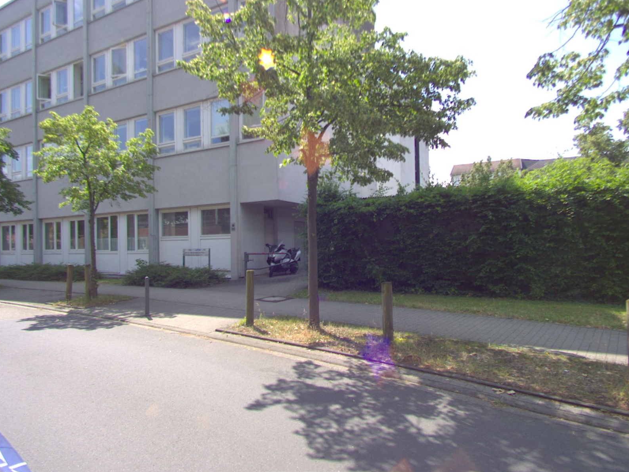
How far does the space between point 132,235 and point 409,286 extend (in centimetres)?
1373

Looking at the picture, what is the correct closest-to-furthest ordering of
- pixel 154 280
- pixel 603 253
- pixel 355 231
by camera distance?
pixel 603 253
pixel 355 231
pixel 154 280

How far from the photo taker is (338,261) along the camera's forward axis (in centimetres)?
1131

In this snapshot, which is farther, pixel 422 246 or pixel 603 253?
pixel 422 246

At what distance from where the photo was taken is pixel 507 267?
31.4ft

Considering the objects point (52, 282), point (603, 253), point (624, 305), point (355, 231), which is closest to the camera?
point (624, 305)

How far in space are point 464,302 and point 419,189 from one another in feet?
10.9

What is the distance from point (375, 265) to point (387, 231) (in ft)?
6.22

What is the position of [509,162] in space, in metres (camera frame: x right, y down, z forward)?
(27.10, -9.98, 56.00)

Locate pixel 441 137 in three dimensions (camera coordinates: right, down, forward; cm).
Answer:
(185, -140, 584)

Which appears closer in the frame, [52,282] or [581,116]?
[581,116]

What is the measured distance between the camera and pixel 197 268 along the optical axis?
1626cm

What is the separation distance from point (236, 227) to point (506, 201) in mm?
9453

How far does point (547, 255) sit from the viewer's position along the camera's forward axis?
918 cm

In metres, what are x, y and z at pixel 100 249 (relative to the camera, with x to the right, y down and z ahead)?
(-10.80, 0.64, 19.47)

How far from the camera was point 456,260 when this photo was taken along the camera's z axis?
33.0 feet

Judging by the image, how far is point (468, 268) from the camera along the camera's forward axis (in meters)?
9.97

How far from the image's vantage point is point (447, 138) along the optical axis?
5.81 metres

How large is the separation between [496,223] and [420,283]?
2367 millimetres

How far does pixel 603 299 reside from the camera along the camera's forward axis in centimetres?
874

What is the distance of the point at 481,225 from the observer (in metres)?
11.2

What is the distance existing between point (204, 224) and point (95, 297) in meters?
6.37

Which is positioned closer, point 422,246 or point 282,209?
point 422,246
